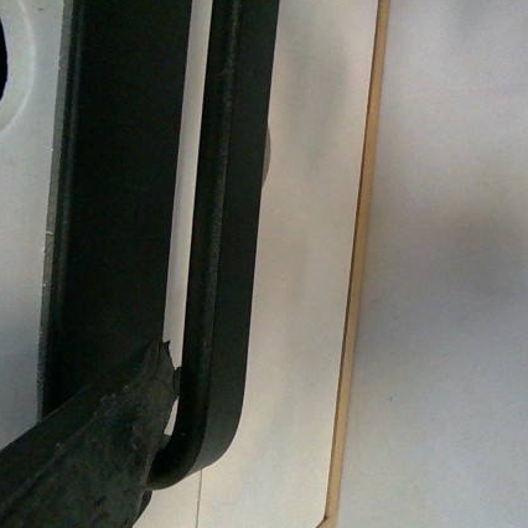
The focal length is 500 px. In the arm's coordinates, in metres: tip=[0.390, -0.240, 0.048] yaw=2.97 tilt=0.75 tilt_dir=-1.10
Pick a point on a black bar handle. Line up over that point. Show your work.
Black bar handle: pixel (226, 213)
Spot straight below the gripper: (501, 327)
Gap right in the picture ~ -0.019 m
Gap up in the picture ~ 0.027 m
Picture right, in the arm's axes = (cos(yaw), sin(yaw)) = (cos(2.97), sin(2.97)) = (-0.985, 0.171)
Picture up, in the arm's axes = (-sin(yaw), cos(yaw)) = (-0.171, -0.985)
Move = gap right * picture right + gap up * picture up = -0.019 * (-0.985, 0.171) + 0.027 * (-0.171, -0.985) = (0.014, -0.030) m
New position = tip + move = (0.390, -0.240) + (0.014, -0.030) = (0.404, -0.270) m
Length of the move = sqrt(0.014**2 + (-0.030)**2) = 0.033 m
Lined up to begin with (within 0.02 m)? 0.033 >= 0.02, so no
